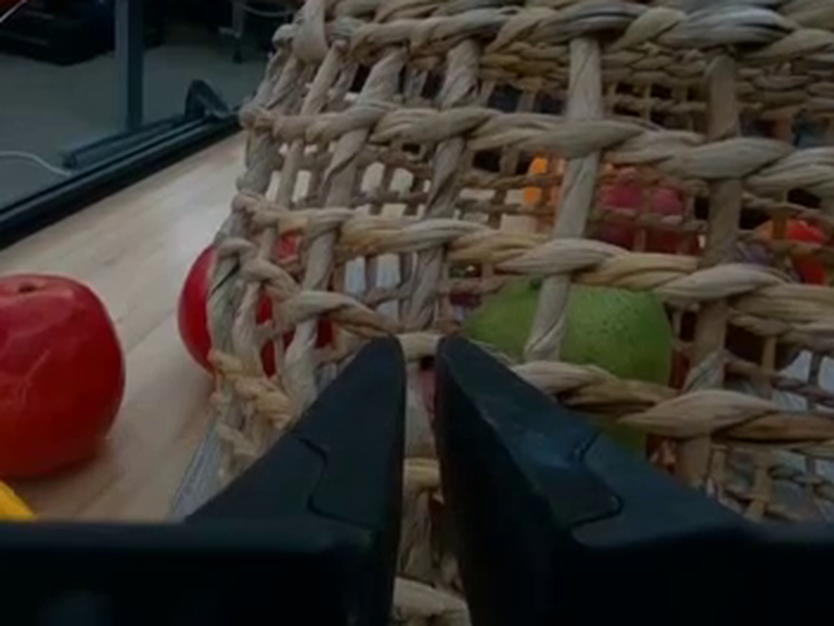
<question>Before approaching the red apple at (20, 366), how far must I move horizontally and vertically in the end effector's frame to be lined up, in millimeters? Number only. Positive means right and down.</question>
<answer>[-137, 84]</answer>
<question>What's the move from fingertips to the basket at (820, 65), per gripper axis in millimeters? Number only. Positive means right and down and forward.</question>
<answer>[66, -40, 33]</answer>
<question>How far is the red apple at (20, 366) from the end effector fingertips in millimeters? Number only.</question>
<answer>223</answer>
